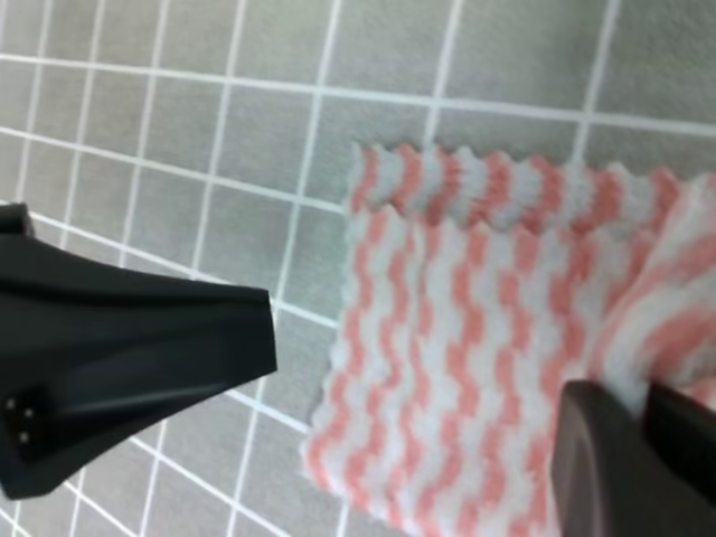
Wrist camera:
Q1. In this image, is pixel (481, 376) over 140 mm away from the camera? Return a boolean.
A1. True

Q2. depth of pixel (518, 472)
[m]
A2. It's about 0.19 m away.

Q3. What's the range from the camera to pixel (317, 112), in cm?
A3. The depth is 24 cm.

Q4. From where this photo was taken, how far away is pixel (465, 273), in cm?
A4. Around 20 cm.

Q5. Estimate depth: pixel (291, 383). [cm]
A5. About 25 cm.

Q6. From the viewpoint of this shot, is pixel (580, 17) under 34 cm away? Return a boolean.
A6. True

